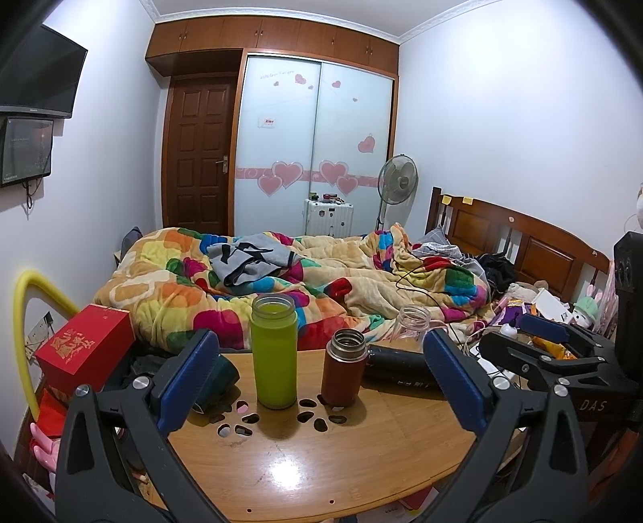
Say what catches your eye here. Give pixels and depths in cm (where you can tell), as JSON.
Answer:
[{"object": "green cup", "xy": [274, 350], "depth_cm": 29.3}, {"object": "table", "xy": [314, 474]}]

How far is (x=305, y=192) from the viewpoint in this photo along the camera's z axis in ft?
7.448

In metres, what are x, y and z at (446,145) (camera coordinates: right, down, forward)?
(0.954, -0.879, 1.582)

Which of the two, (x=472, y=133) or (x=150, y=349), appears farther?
(x=472, y=133)

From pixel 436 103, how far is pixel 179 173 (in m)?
2.701

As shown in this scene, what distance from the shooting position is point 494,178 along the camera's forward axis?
3.952ft

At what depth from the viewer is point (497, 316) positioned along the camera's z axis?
85.1 cm

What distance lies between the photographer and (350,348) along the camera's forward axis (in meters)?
0.319

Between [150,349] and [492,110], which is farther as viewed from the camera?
[492,110]

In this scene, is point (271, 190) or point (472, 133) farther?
point (271, 190)

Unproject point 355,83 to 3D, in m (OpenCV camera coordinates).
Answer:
(0.333, -1.737, 1.960)

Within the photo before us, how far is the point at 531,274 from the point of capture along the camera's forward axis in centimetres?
97.3

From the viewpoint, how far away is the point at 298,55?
5.573 feet

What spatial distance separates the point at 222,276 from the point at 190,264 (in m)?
0.266

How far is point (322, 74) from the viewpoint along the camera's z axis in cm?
186.0

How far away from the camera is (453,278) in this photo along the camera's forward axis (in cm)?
87.3

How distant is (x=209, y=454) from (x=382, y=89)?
2.817 m

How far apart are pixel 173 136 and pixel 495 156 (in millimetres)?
3030
